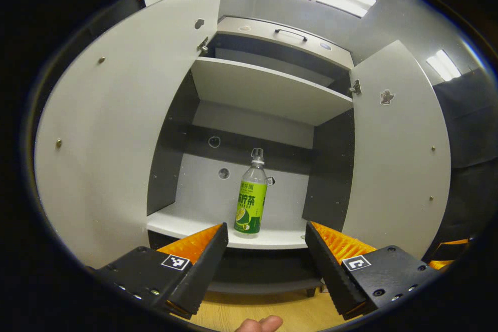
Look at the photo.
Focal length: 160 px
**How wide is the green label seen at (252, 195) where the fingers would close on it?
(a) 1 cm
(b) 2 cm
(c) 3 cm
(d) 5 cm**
d

